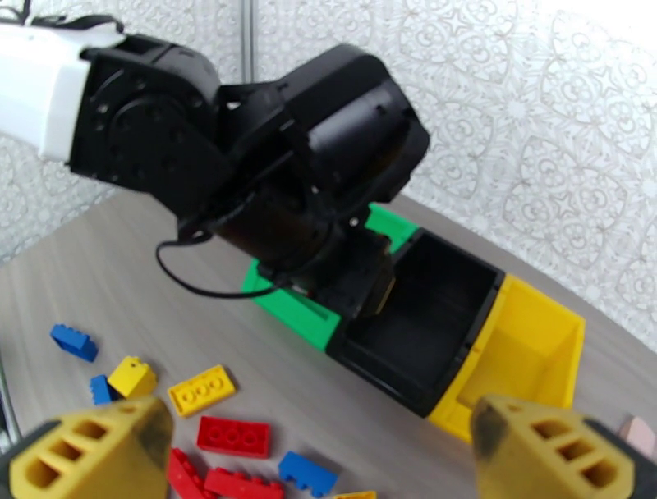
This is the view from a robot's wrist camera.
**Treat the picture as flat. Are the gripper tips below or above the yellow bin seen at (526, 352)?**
below

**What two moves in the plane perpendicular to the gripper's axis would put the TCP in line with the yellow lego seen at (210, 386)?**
left 4.6 inches, down 6.8 inches

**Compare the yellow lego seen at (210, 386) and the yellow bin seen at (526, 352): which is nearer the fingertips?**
yellow lego

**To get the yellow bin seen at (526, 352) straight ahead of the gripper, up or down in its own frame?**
down

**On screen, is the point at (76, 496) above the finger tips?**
no

